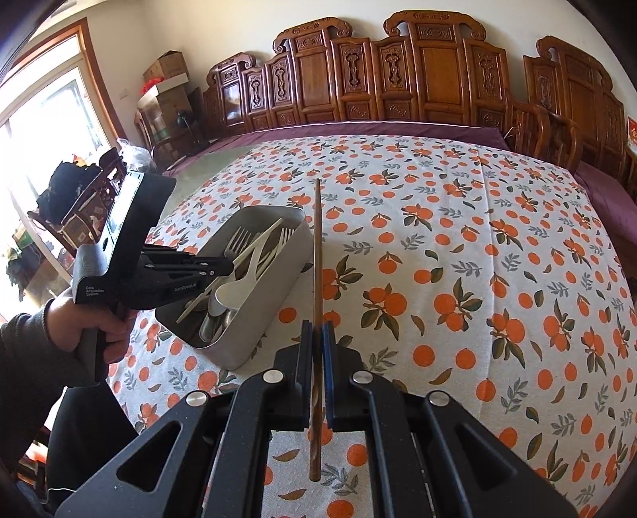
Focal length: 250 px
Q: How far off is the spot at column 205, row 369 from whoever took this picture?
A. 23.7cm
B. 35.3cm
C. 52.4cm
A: A.
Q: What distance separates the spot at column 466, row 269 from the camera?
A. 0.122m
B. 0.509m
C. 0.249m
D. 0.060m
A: C.
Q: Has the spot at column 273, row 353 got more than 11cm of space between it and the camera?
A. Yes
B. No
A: A.
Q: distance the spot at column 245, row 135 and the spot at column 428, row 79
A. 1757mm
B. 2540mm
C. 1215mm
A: C.
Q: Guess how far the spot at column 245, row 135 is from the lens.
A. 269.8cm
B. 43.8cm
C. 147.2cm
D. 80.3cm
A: C.
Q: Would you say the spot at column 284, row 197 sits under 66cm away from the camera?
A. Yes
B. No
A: A.
